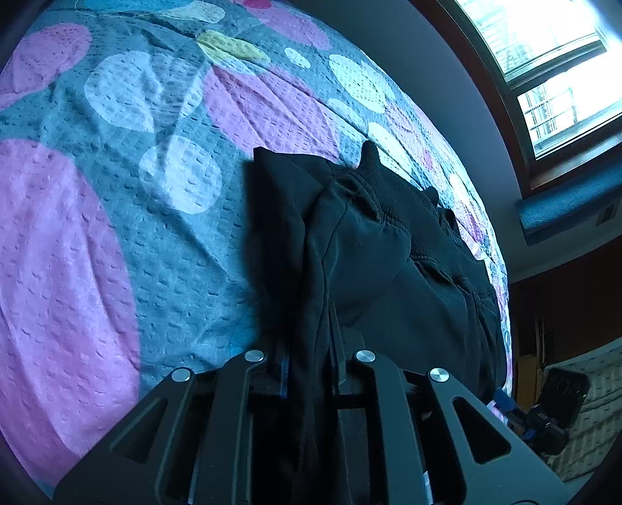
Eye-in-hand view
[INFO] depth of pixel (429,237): 22cm
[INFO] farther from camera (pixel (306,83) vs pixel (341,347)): pixel (306,83)
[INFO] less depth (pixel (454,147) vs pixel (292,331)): pixel (292,331)
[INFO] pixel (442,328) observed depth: 16cm
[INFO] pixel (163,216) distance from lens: 9cm
